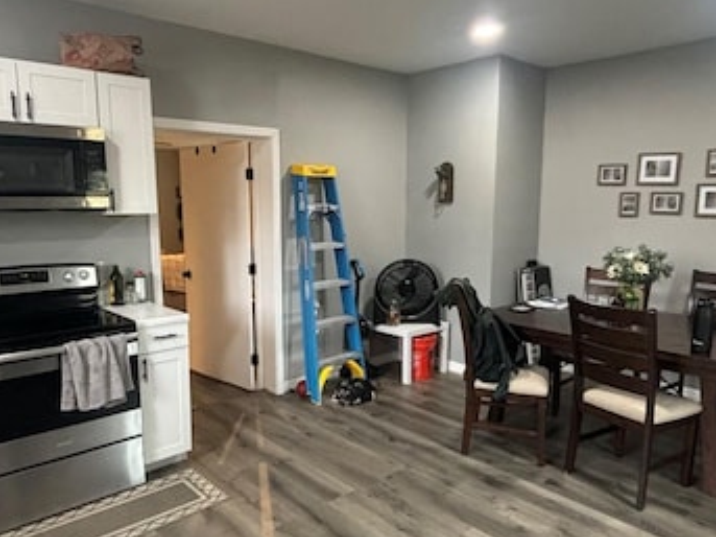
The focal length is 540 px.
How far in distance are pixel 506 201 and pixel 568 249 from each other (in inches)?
30.4

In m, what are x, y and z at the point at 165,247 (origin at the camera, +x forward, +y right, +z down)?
(7.29, -2.66, -0.28)

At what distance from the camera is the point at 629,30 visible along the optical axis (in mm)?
3859

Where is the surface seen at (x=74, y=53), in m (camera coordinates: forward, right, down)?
(2.80, -1.51, -1.13)

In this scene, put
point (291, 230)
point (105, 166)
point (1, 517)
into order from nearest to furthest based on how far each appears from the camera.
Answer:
1. point (1, 517)
2. point (105, 166)
3. point (291, 230)

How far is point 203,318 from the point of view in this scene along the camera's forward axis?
15.6 ft

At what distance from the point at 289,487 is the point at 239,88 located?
2673 millimetres

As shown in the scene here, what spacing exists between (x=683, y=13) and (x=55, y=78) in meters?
3.68

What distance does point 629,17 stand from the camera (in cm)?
360

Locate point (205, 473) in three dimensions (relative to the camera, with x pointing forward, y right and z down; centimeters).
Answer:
(303, -88, 117)

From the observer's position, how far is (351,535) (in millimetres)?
2506

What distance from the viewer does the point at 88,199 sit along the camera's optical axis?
9.13 ft

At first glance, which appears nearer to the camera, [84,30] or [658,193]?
[84,30]

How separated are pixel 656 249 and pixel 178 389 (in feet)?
12.4

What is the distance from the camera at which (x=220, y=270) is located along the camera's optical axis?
14.8 feet

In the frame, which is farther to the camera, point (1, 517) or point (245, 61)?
point (245, 61)

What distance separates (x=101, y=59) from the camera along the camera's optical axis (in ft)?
9.32

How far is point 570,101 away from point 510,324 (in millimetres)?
2479

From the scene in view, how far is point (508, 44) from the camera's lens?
13.6 ft

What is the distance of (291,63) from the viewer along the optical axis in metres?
4.16

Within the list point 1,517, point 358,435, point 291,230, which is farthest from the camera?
point 291,230

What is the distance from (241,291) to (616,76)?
3.50 m
